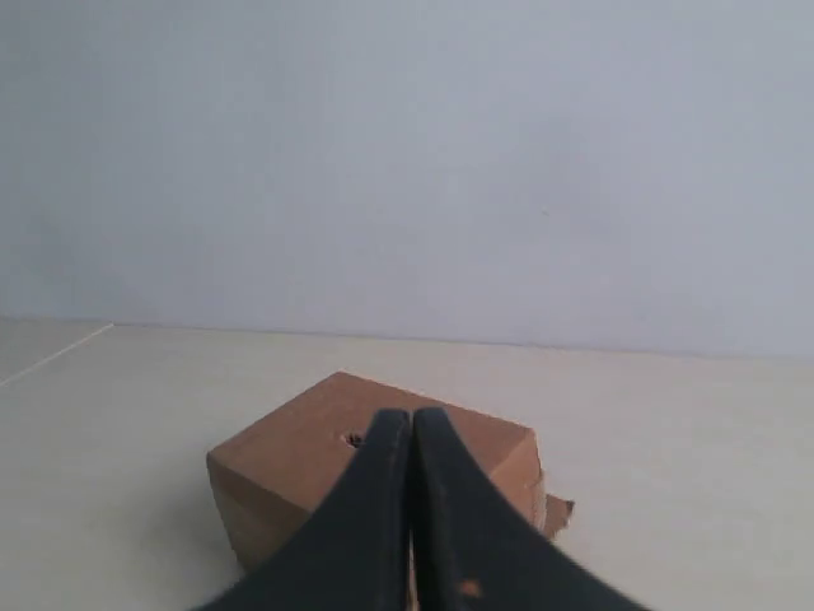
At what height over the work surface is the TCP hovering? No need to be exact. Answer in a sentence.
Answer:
I'd estimate 277 mm.
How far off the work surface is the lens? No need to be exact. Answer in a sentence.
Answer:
It's 349 mm up.
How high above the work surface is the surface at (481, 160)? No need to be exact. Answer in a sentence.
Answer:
Its height is 224 mm.
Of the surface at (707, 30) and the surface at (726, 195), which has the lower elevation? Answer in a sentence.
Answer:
It's the surface at (726, 195).
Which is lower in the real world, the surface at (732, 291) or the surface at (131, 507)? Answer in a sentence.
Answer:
It's the surface at (131, 507).
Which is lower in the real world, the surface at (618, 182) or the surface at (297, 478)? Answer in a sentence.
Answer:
It's the surface at (297, 478).
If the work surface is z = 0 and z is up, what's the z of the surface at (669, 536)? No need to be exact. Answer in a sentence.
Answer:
It's 0 mm up.
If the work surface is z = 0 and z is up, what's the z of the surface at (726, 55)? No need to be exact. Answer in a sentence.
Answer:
It's 293 mm up.
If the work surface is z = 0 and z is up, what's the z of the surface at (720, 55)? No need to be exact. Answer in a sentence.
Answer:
It's 294 mm up.
